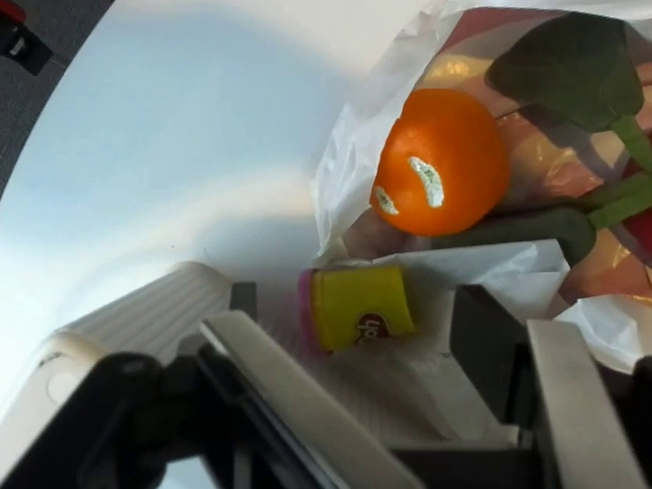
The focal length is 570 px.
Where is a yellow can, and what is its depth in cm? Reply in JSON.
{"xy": [363, 311], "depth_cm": 29.6}
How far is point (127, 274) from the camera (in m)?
0.38
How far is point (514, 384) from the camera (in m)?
0.13
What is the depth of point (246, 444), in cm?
10.2
